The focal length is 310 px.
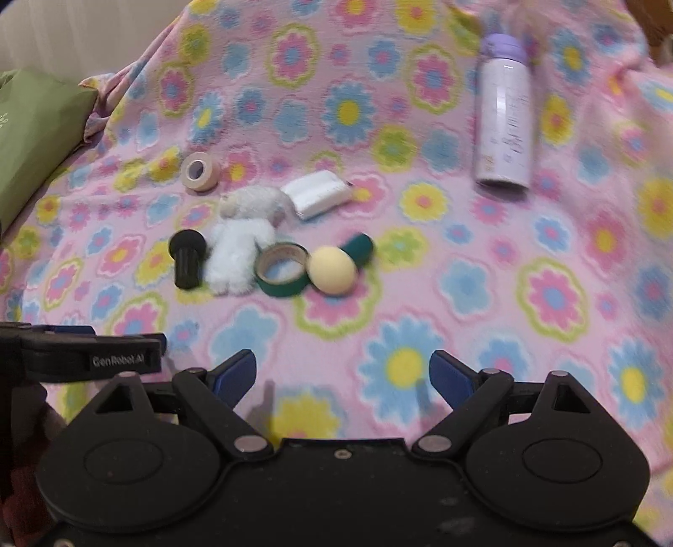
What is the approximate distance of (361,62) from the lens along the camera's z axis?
0.965 feet

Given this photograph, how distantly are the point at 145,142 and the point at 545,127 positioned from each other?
1.767ft

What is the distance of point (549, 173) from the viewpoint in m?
0.28

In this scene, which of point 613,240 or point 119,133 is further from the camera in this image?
point 119,133

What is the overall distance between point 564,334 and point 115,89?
0.68 metres

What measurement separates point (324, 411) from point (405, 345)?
0.07 meters

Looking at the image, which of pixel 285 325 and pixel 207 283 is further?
pixel 207 283

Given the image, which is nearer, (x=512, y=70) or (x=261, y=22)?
(x=512, y=70)

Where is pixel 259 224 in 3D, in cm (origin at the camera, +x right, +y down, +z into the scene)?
(-7.6, -4.8, 27.3)

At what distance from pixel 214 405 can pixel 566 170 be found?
0.36 m

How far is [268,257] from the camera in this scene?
26.4cm

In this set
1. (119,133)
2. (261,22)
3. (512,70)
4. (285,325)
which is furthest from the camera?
(119,133)

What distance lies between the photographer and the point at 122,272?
0.930 ft

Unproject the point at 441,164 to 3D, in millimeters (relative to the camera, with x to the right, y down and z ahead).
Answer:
(111, -132, 334)

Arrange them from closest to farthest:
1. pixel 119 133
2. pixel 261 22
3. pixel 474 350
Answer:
pixel 474 350, pixel 261 22, pixel 119 133

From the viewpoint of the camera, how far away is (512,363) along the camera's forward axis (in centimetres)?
19.0

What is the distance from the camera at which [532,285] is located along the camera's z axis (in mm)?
228

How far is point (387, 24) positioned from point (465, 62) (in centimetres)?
10.1

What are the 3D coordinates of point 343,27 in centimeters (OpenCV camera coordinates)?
(-0.1, -28.5, 27.4)

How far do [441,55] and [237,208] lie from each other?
0.28 meters

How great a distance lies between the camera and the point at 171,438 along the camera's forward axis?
0.05 metres

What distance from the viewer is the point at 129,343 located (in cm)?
14.5

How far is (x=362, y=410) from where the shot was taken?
18.2 cm
